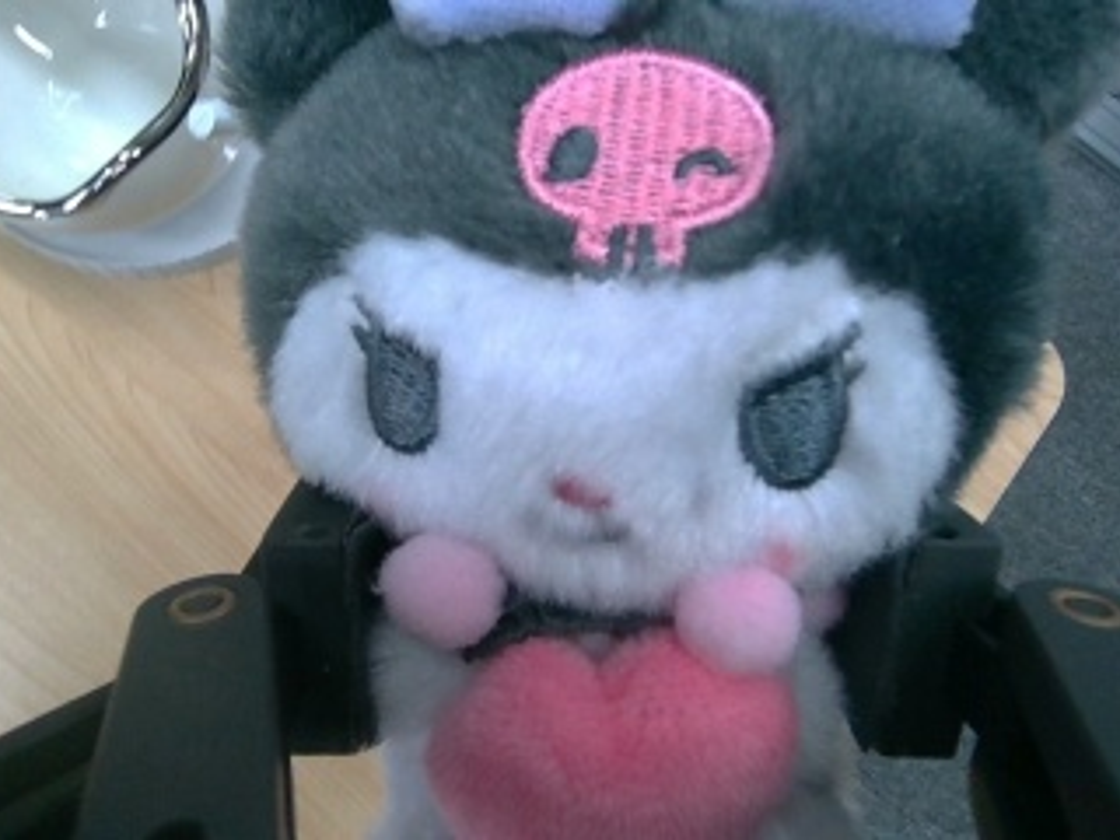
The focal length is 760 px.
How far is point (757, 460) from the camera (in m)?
0.066
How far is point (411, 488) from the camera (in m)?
0.073
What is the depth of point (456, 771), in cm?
6.9
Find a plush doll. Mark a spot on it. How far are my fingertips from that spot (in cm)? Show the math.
Where the fingertips would meet: at (583, 478), depth ≈ 11.2 cm
Plush doll: at (645, 236), depth ≈ 6.2 cm
Forward = object depth - fingertip depth = 6.2 - 11.2 = -5.0 cm
Right of the fingertips ≈ 0.1 cm
Down from the fingertips ≈ -2.3 cm
Total distance = √(forward² + right² + down²) = √((-5.0)² + 0.1² + (-2.3)²) = 5.5 cm
